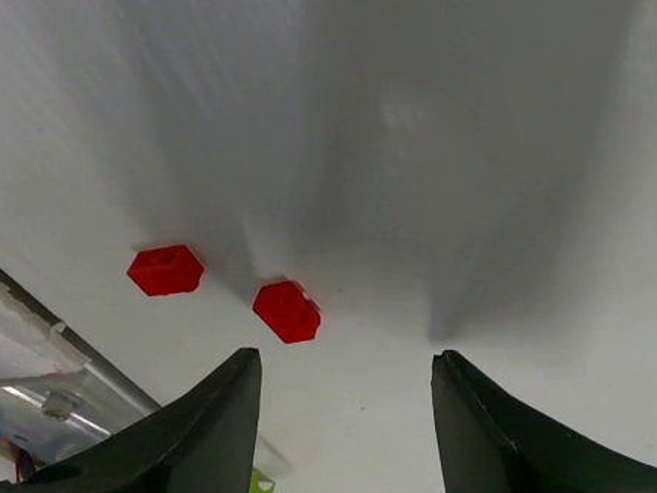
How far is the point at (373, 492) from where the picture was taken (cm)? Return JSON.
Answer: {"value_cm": 24.2}
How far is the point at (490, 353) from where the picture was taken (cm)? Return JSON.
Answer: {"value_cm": 15.1}
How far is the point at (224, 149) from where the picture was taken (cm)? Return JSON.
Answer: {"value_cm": 12.2}
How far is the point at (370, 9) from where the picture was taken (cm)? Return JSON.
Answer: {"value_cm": 9.3}
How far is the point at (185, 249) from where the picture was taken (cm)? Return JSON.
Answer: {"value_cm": 14.9}
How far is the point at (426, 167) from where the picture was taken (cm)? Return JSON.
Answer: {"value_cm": 11.3}
